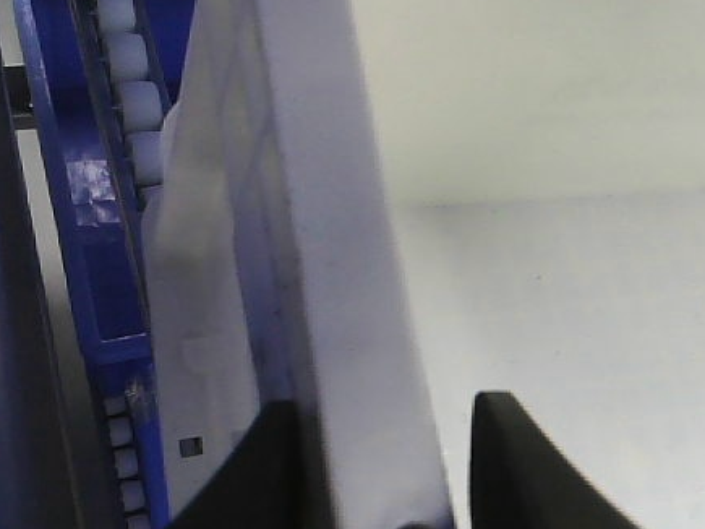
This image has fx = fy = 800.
Input: What's the depth to the point at column 642, row 161 in centimetres?
Output: approx. 35.8 centimeters
Input: In this picture, how far from the camera is the point at column 678, row 192 in centimetres?
Output: approx. 40.4 centimeters
Input: Can you measure the point at column 13, row 156 to the point at column 235, row 466 in centimetres?
Output: approx. 37.8 centimeters
Input: How far off is the point at column 595, row 294 from whoever took this picture in centimetres?
Output: approx. 36.9 centimeters
Input: Please report how much more distance separates the camera from the point at column 637, row 335 than from the point at column 380, row 523. Measure in centimetres.
Output: approx. 27.4 centimeters
